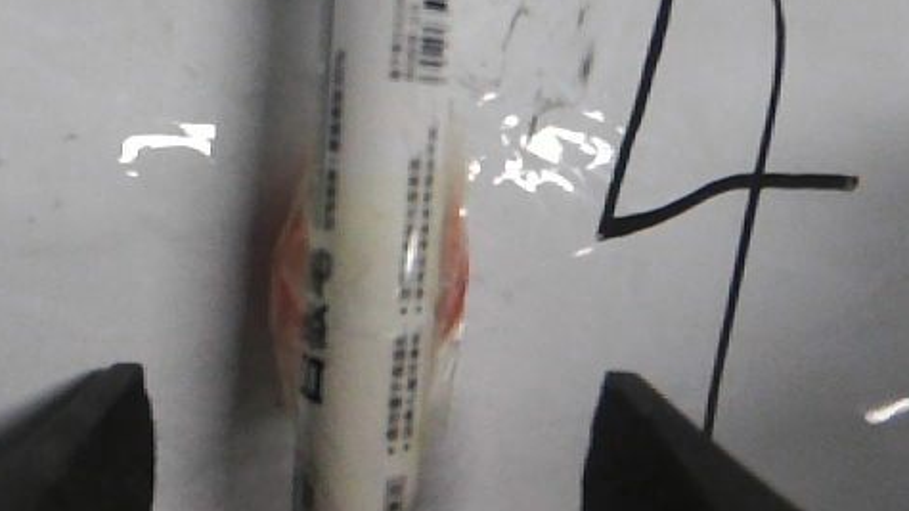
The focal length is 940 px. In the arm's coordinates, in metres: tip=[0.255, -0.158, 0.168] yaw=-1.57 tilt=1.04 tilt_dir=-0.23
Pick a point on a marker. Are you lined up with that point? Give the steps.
Marker: pixel (387, 155)
Where the gripper would land if lowered vertically: (374, 434)
Offset right in the image ≈ -0.009 m
Offset up in the image ≈ 0.024 m
Image right, in the arm's axes = (cos(yaw), sin(yaw)) = (cos(-1.57), sin(-1.57)) = (0.001, -1.000)
Image up, in the arm's axes = (-sin(yaw), cos(yaw)) = (1.000, 0.001)
Move = offset right × image right + offset up × image up = -0.009 × (0.001, -1.000) + 0.024 × (1.000, 0.001) = (0.024, 0.009) m
New position = tip + move = (0.255, -0.158) + (0.024, 0.009) = (0.279, -0.149) m
Distance to move = √(0.024² + 0.009²) = 0.026 m
Lined up (within 0.02 m)? 0.026 ≥ 0.02, so no
